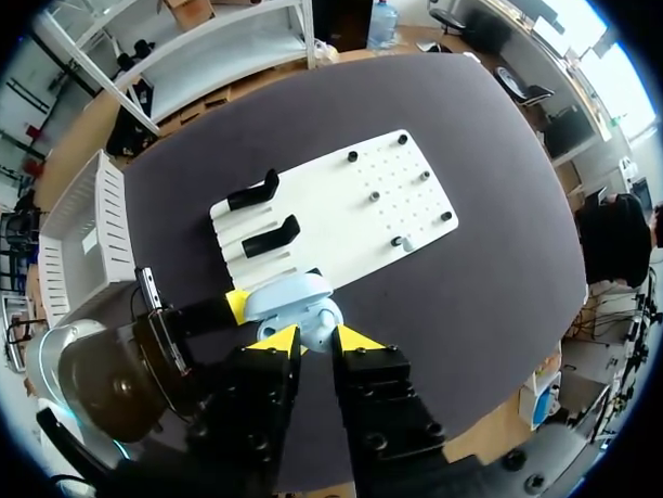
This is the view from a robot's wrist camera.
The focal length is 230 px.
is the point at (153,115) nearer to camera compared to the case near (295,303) nope
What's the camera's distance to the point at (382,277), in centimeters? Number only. 27.1
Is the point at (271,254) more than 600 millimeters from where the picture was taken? nope
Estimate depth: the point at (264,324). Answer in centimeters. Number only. 11.2
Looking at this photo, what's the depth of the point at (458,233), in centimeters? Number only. 28.0
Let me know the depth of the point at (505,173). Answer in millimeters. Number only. 296
